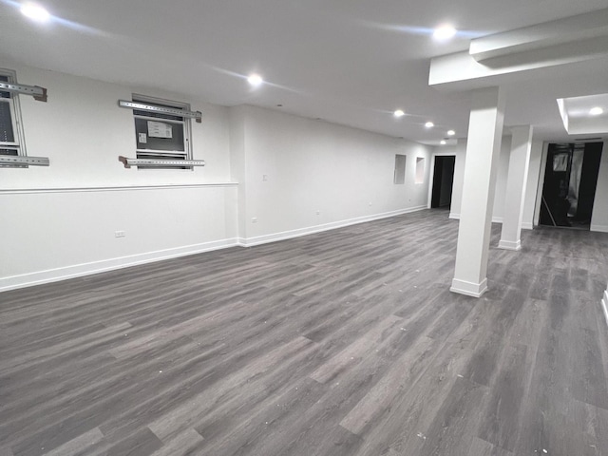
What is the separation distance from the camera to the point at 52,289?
3.66m

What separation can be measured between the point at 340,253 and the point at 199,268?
2372 millimetres

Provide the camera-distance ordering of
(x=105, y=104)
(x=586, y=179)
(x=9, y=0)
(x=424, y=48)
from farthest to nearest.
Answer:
(x=586, y=179), (x=105, y=104), (x=424, y=48), (x=9, y=0)

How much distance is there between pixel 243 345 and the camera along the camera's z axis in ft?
8.33

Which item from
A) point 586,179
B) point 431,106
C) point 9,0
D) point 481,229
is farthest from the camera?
point 586,179

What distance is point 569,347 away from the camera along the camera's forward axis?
260 centimetres

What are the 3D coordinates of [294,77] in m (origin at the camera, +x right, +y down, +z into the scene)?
(-0.11, -1.86, 3.88)

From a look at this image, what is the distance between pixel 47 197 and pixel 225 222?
2601mm

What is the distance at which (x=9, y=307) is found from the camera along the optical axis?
10.4ft

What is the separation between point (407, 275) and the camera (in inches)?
170

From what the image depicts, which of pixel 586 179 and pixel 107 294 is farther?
pixel 586 179

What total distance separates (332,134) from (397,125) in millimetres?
1609

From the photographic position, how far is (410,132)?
8.59 metres

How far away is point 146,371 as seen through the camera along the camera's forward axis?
7.17 feet

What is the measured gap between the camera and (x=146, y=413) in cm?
181

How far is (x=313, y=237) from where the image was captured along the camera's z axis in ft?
22.1

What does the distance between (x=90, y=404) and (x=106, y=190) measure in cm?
316

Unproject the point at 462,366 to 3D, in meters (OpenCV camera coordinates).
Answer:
(1.16, 1.02, 2.31)

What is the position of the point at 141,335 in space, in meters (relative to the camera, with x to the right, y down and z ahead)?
(-1.38, 0.92, 2.67)

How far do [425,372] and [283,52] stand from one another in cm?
310

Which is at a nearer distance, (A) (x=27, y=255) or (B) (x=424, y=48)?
(B) (x=424, y=48)

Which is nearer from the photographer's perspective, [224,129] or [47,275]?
[47,275]

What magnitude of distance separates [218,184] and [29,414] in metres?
4.16
